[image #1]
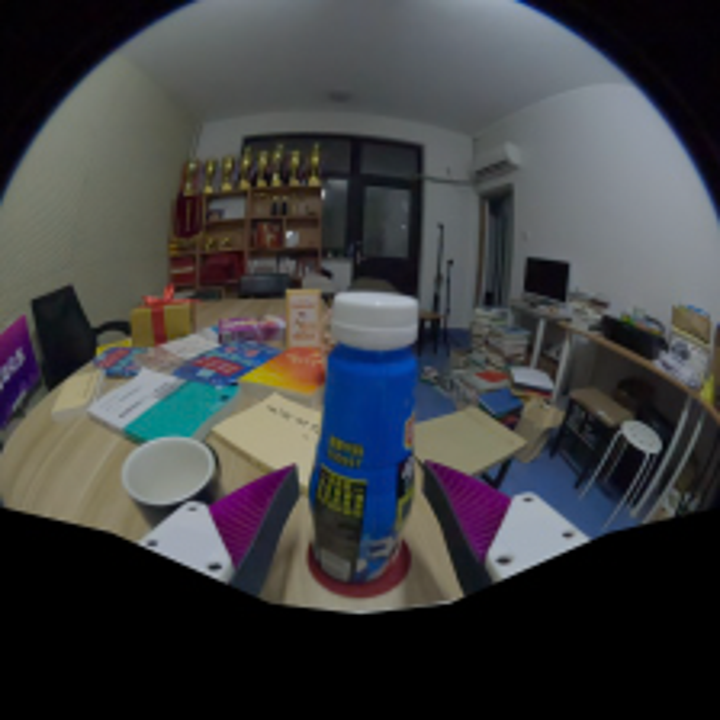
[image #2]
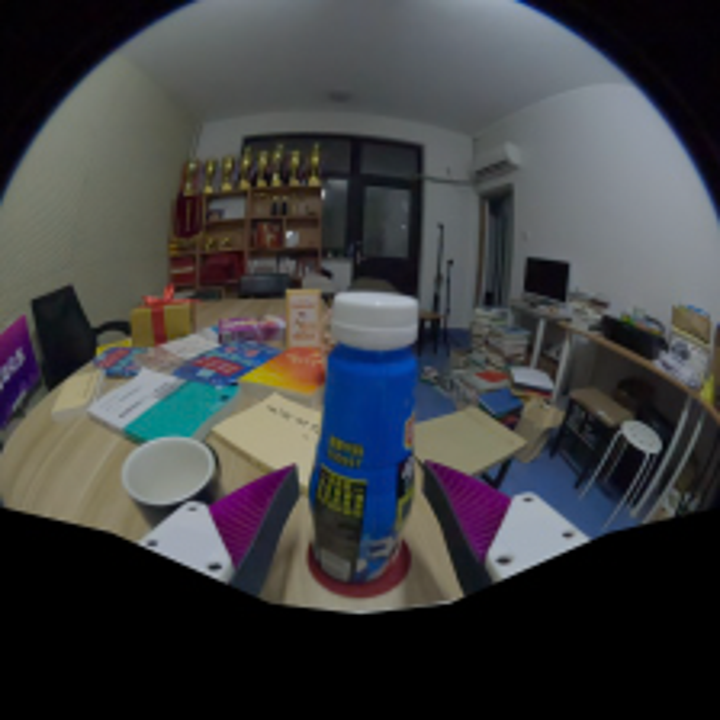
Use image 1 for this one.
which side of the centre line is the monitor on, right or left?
right
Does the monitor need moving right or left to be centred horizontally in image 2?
left
